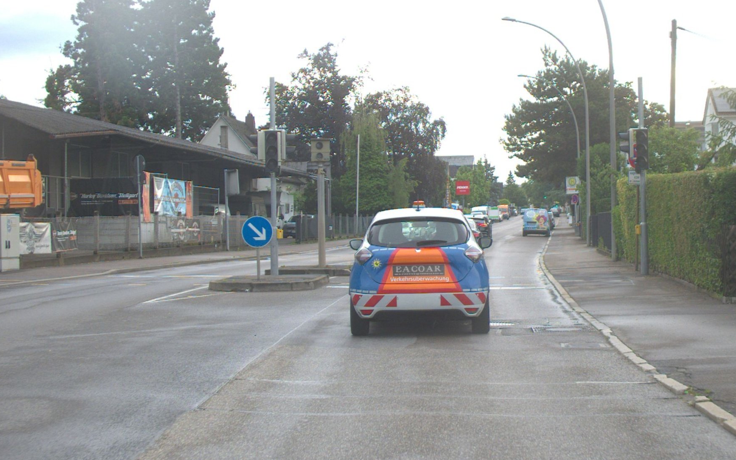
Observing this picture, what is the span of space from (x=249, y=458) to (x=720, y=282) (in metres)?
15.5

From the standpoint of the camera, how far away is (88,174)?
56250 millimetres

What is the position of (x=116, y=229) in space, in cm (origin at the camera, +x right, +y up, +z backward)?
(-883, 3, -5057)

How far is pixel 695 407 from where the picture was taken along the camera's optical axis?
11.2 m

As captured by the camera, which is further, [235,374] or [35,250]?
[35,250]

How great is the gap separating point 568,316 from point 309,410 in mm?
9184

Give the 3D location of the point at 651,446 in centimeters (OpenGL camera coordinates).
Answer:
(181, -138, -920)

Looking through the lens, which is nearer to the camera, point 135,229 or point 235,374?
point 235,374

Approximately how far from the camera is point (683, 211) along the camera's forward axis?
27.6 m

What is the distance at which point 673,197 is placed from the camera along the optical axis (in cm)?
2903

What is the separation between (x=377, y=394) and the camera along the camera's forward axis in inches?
460

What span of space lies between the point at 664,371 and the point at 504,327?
483 centimetres

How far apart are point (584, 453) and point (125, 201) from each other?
4268 cm

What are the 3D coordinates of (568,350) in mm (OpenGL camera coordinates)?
(2123, -1276, -15246)

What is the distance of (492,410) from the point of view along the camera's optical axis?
1088 centimetres

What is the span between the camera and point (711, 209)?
76.7 feet

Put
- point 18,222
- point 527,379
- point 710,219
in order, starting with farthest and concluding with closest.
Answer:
point 18,222, point 710,219, point 527,379

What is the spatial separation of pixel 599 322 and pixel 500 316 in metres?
1.59

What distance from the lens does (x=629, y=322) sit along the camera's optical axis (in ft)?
59.6

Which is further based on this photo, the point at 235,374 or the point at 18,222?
the point at 18,222

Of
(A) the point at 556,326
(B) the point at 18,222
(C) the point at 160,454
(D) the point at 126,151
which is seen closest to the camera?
(C) the point at 160,454

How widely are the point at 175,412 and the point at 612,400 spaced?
11.2 ft

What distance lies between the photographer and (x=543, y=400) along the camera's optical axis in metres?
11.4
